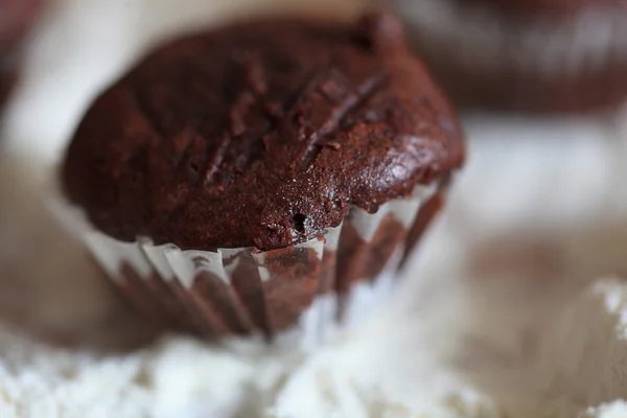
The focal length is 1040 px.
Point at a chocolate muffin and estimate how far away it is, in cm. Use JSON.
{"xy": [262, 170], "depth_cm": 16.7}
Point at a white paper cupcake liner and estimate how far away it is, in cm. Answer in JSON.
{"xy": [261, 278], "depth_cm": 17.2}
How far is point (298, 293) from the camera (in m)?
0.18
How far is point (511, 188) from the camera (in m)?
0.23
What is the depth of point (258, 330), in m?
0.19
